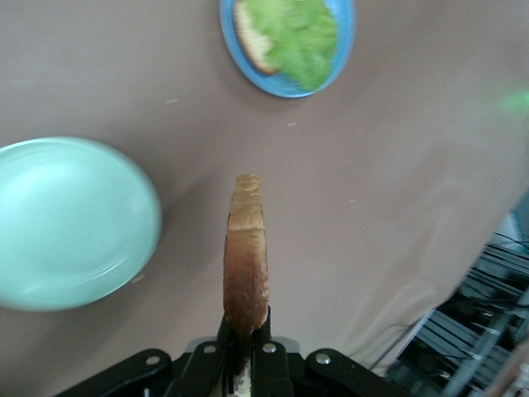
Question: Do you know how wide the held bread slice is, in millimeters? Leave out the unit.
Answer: 18

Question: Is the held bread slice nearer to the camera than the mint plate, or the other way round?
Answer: held bread slice

